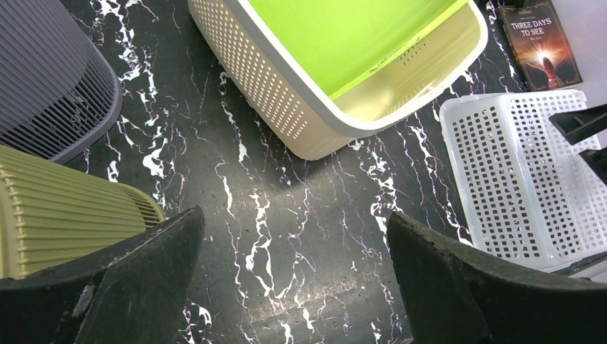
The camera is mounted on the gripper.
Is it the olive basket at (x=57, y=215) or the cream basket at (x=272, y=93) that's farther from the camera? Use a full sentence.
Of the olive basket at (x=57, y=215) and the cream basket at (x=272, y=93), the more remote from the camera is the cream basket.
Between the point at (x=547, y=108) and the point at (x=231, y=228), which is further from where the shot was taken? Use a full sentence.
Between the point at (x=231, y=228) and the point at (x=547, y=108), the greater distance from the camera belongs to the point at (x=547, y=108).
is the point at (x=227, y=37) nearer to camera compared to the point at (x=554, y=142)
Yes
